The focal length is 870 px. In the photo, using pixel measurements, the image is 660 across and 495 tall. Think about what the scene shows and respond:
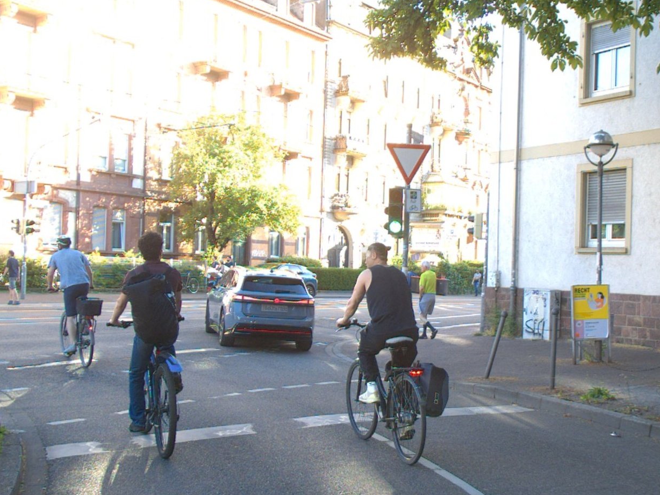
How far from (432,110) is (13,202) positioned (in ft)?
121

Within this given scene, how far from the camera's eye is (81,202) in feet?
140

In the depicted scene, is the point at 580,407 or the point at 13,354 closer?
the point at 580,407

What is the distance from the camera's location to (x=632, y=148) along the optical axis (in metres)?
16.9

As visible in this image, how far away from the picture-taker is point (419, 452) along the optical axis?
734 centimetres

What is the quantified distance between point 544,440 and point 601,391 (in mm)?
2731

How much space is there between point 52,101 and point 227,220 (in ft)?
30.9

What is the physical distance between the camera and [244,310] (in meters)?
16.6

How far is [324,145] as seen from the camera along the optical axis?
189 feet

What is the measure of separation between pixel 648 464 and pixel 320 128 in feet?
168

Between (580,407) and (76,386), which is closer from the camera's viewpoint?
(580,407)

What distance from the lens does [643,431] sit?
888 cm

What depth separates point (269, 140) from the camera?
147 ft

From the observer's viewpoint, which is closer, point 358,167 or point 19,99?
point 19,99

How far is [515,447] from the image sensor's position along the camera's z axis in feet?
25.1

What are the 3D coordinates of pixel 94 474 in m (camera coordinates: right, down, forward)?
(-1.80, 1.66, 6.81)

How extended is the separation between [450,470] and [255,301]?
10255 millimetres

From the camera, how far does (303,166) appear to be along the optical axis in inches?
2218

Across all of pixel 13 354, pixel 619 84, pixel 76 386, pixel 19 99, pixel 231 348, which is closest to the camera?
pixel 76 386

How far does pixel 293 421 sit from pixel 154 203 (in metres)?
38.8

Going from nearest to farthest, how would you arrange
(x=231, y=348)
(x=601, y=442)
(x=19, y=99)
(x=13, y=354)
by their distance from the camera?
(x=601, y=442), (x=13, y=354), (x=231, y=348), (x=19, y=99)

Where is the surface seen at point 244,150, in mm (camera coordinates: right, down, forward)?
(-4260, -4622, 44235)

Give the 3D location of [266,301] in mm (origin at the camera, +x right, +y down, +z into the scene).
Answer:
(-1194, 985, 16754)
